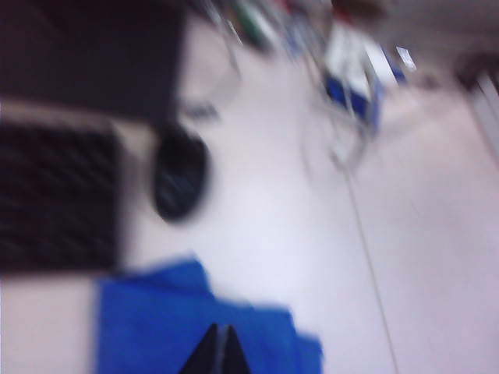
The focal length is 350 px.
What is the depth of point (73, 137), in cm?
31.3
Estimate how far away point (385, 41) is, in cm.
64.2
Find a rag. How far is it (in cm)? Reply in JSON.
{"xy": [156, 319], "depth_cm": 28.7}
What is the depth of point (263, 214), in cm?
39.7
